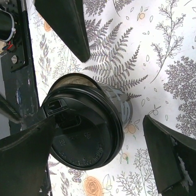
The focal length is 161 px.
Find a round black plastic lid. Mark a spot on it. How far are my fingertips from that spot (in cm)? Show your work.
Where the fingertips would meet: at (99, 120), depth: about 14.9 cm
Round black plastic lid: at (84, 130), depth: about 13.9 cm
Ahead = object depth - fingertip depth = 13.9 - 14.9 = -1.0 cm
Right of the fingertips: about -1.3 cm
Down from the fingertips: about 0.8 cm
Straight-line distance = sqrt(ahead^2 + right^2 + down^2) = sqrt((-1.0)^2 + (-1.3)^2 + 0.8^2) = 1.8 cm
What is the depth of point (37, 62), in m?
0.340
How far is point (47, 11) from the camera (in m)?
0.151
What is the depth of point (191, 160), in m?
0.072
